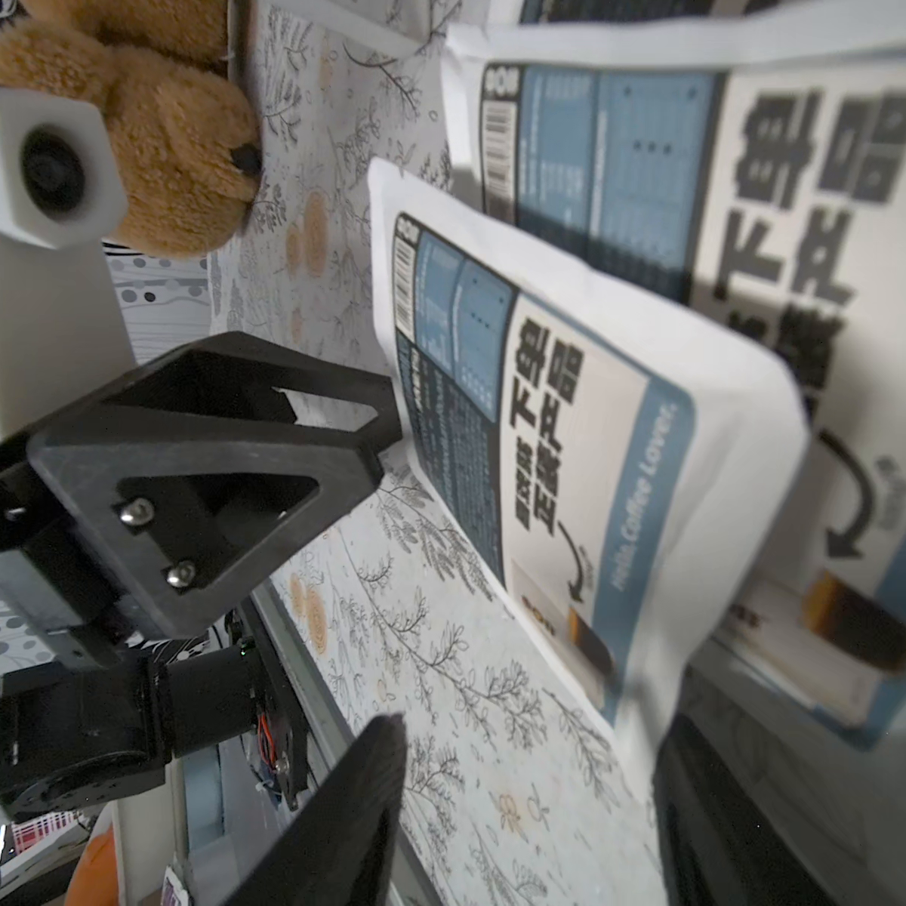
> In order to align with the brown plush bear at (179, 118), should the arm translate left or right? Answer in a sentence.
In the photo, the brown plush bear at (179, 118) is found to the left of the gripper.
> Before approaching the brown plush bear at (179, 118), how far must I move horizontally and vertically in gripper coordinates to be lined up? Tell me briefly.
Move the gripper 20.7 centimetres left and 11.9 centimetres up.
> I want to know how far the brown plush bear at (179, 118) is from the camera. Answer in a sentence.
The brown plush bear at (179, 118) sits 29.6 centimetres from the camera.
